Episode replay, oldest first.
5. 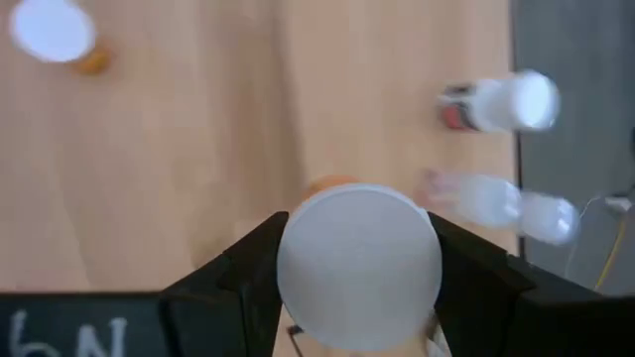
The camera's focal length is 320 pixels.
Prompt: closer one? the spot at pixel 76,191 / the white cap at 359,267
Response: the white cap at 359,267

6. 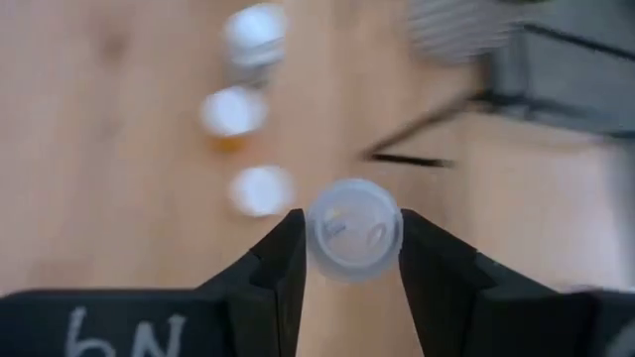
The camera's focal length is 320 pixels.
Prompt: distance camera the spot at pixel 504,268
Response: 2.7 in

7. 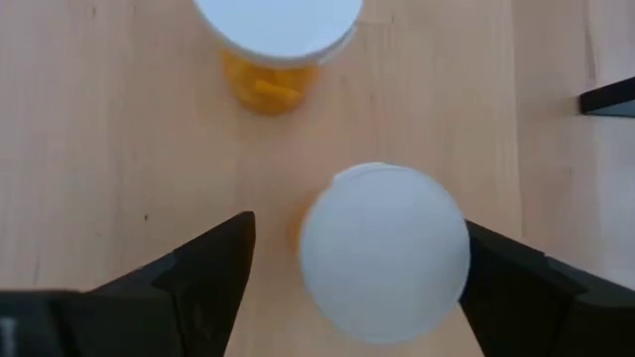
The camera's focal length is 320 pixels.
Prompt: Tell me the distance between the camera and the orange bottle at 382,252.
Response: 2.9 in

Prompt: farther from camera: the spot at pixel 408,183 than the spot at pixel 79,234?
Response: no

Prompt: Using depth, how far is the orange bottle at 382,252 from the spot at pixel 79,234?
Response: 4.5 in

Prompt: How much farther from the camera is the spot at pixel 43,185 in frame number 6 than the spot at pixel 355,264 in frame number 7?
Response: 8.0 in

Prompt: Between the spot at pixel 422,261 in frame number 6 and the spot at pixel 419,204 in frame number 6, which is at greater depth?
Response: the spot at pixel 419,204 in frame number 6

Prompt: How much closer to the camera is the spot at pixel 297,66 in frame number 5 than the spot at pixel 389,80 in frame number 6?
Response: 3.5 in

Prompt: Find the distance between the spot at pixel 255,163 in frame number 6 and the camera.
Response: 13.5 in

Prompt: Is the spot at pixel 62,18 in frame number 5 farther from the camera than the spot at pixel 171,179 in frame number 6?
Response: no

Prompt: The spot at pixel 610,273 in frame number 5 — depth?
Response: 60.3 in

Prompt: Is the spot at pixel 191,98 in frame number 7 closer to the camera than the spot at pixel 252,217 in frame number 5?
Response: yes

